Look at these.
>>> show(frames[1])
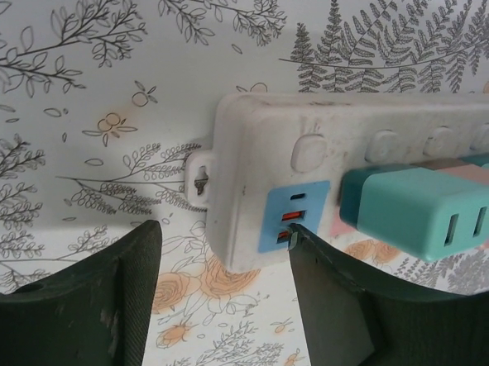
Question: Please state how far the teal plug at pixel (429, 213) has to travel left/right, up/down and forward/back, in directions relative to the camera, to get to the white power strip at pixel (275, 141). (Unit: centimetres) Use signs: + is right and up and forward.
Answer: (-5.3, +2.7, +0.8)

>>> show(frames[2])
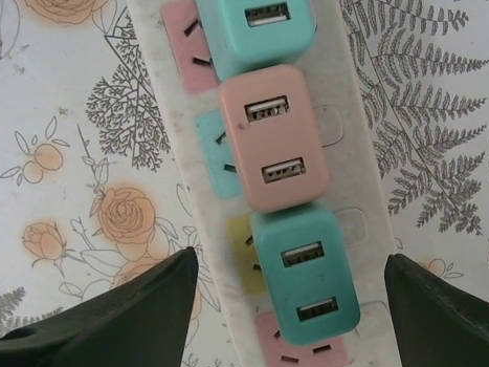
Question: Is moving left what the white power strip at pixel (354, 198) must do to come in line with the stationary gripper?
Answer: yep

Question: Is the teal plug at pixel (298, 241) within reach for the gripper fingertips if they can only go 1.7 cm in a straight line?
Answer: nope

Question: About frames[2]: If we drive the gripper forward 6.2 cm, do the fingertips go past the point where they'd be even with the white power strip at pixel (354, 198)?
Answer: yep

